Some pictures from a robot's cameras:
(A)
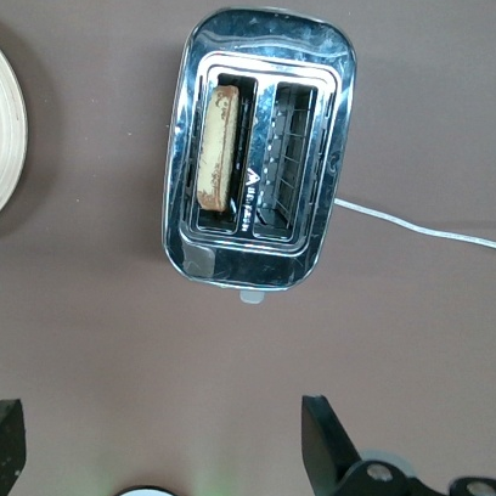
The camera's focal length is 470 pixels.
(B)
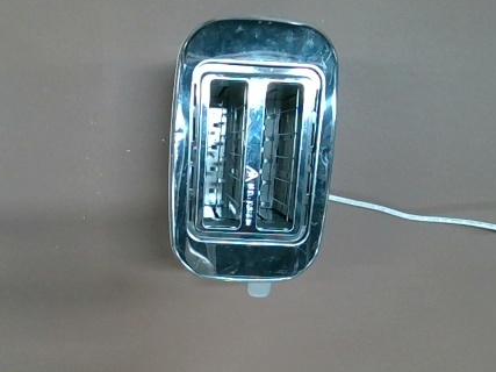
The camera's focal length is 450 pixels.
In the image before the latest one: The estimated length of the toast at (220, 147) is 4.0 in.
